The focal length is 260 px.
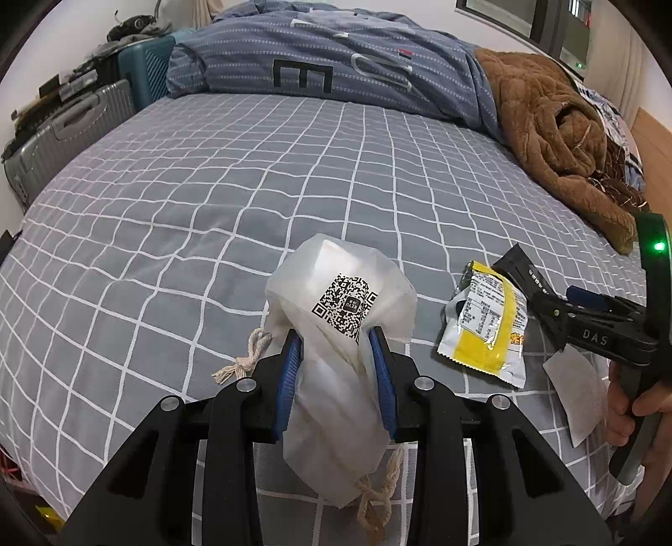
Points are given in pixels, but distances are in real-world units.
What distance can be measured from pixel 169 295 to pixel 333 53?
640 millimetres

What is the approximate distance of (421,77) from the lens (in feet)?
1.528

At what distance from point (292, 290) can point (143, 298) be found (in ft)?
0.452

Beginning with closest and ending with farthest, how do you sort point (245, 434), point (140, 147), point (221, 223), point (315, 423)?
point (245, 434), point (315, 423), point (221, 223), point (140, 147)

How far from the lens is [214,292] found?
175 mm

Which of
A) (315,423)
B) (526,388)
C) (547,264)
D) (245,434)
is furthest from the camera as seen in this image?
(547,264)

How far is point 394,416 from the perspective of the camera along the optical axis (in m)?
0.064

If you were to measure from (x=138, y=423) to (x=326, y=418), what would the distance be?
125mm

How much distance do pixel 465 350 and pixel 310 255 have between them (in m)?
0.127

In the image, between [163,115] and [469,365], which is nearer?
[469,365]

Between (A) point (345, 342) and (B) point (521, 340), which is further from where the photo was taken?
(B) point (521, 340)

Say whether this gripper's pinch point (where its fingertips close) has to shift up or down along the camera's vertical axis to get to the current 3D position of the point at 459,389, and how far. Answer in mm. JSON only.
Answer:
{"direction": "down", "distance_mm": 44}

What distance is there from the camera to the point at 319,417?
9.2cm

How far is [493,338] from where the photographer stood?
162 mm

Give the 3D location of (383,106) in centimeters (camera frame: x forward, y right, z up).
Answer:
(55.0, 12.8, 43.4)

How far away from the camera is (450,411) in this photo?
6.0 cm

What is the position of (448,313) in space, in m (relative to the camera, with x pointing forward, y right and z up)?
(0.179, 0.086, -0.028)

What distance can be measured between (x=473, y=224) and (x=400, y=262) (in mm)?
133

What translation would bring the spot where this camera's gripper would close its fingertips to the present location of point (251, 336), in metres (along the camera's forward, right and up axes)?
(0.014, -0.048, -0.001)

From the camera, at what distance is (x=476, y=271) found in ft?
0.639

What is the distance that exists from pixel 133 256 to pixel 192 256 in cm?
6.8

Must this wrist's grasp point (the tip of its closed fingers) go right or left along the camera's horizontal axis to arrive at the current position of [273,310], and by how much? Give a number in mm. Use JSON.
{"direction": "left", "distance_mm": 27}

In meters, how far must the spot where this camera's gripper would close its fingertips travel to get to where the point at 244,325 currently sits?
0.067

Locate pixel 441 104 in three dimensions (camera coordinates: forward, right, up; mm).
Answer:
(520, 279, 446)

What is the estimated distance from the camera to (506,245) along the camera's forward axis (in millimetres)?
252

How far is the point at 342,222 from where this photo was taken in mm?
234

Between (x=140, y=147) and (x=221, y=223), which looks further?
(x=140, y=147)
